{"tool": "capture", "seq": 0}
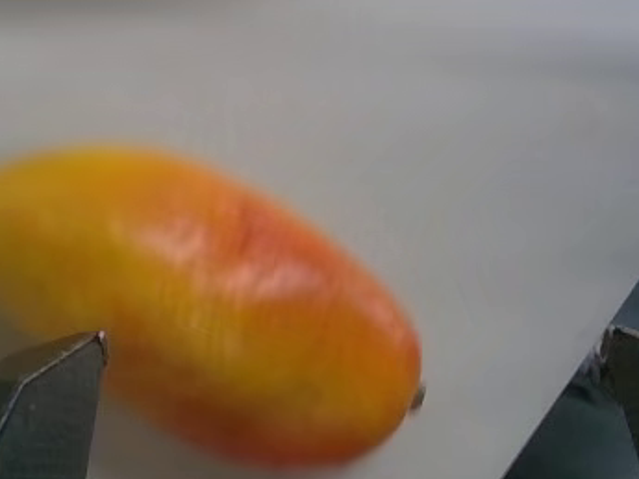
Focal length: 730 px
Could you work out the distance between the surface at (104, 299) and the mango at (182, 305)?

0.016 metres.

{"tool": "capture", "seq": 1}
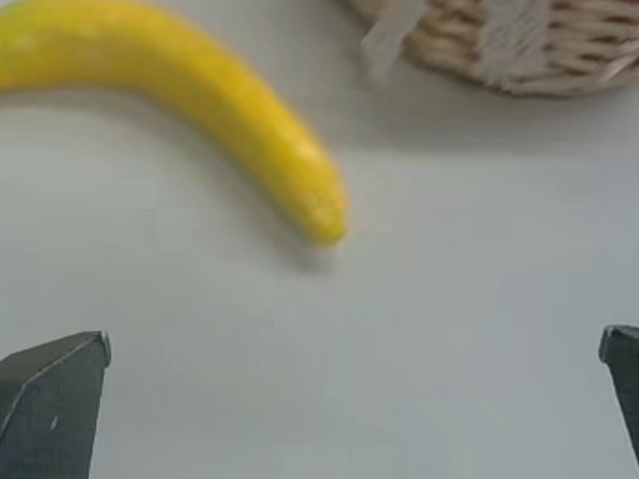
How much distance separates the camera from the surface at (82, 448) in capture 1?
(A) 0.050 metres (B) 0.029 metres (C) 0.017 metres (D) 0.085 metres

(D)

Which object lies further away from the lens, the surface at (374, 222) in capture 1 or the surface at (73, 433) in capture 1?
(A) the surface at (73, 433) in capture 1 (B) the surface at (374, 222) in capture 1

(B)

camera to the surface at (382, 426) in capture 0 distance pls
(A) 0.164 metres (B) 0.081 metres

(A)

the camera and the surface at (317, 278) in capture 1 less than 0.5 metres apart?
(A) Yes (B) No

(A)

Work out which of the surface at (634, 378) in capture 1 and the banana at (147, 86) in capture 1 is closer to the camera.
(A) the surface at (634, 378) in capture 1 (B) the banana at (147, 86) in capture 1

(A)

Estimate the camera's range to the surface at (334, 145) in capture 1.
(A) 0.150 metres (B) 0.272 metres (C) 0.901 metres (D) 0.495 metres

(B)

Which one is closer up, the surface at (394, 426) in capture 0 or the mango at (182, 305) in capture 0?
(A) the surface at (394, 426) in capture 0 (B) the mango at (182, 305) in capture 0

(B)

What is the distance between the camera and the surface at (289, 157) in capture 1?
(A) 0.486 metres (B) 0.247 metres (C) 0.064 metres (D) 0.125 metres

(B)

